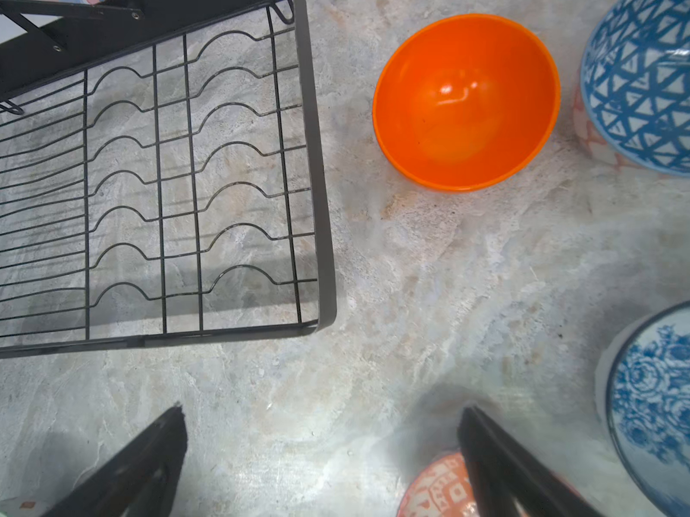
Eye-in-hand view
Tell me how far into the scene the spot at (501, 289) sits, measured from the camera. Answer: 9.2 inches
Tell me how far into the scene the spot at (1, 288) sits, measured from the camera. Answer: 12.4 inches
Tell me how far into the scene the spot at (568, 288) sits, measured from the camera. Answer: 8.9 inches
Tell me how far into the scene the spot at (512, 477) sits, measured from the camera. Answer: 2.9 inches
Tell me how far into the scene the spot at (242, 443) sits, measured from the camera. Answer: 10.0 inches
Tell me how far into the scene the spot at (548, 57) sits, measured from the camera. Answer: 7.5 inches
